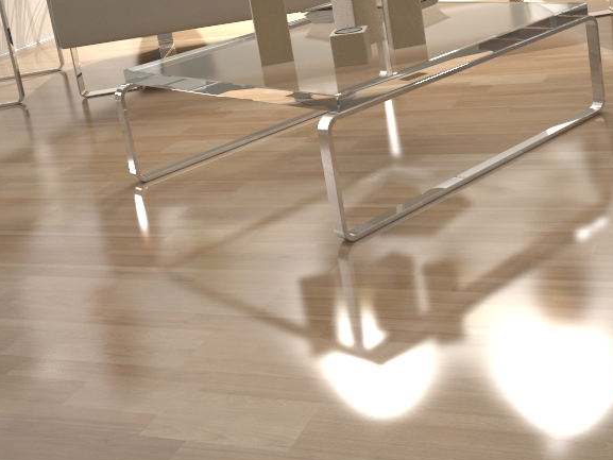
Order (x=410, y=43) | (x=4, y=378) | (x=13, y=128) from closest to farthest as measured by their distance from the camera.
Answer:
(x=4, y=378)
(x=410, y=43)
(x=13, y=128)

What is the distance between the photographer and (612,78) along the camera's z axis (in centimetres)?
224

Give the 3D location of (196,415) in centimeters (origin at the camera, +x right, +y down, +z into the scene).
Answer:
(-13, 22, 118)

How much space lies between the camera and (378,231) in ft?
5.26

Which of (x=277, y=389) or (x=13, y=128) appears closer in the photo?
(x=277, y=389)

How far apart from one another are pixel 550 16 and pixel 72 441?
3.95ft

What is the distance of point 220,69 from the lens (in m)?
1.85

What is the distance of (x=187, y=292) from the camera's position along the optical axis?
151cm

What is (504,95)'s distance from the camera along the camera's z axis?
226 centimetres

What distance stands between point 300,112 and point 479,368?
1.37 meters

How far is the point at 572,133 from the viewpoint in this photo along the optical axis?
1902mm

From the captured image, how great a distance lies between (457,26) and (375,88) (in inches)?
17.0

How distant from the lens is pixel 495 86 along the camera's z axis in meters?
2.34

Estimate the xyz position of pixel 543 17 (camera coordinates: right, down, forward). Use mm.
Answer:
(480, -425, 1824)

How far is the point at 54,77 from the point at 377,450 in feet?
9.05

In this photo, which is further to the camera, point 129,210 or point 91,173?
point 91,173

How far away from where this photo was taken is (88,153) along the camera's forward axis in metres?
2.39

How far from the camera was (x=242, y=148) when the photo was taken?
221cm

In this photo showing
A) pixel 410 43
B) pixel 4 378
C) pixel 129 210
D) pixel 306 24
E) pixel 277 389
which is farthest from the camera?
pixel 306 24

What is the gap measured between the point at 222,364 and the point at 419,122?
1.04 metres

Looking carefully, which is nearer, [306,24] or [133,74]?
[133,74]

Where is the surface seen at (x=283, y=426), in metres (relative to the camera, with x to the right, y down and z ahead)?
(-0.02, 0.22, 1.13)

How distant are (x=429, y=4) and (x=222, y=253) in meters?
0.87
